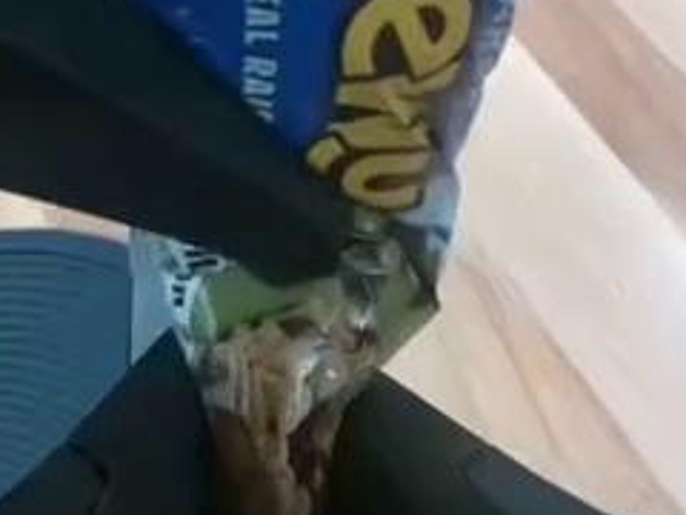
* **the surface at 278,52 distance to camera:** 71 millimeters.
* **measured depth of the surface at 338,30:** 70 millimeters.
* **less depth (the surface at 461,75 vs the surface at 618,319):** The surface at 461,75.
* **the surface at 118,141 vs the surface at 64,419 nearer:** The surface at 118,141.
* **the surface at 330,258 distance to camera:** 80 millimeters.
* **distance between the surface at 461,75 and the surface at 330,258:** 18 millimeters.
